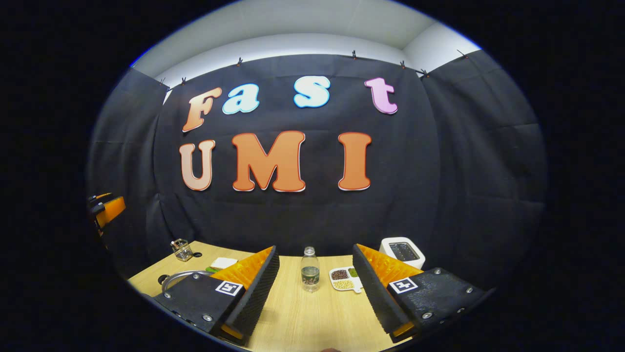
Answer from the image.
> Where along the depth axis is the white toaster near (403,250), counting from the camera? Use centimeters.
about 40.9 cm
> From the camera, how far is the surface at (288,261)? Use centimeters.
about 61.8 cm
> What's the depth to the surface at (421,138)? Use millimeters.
about 745 mm
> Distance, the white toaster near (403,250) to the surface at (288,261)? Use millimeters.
about 487 mm
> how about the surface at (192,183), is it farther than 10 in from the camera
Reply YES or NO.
YES
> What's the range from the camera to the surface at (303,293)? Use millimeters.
about 400 mm
